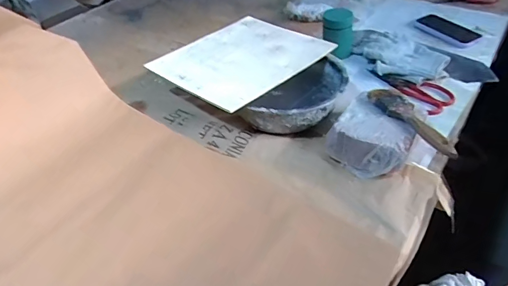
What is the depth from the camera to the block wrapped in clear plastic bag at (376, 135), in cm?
59.9
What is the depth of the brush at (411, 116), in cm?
57.0
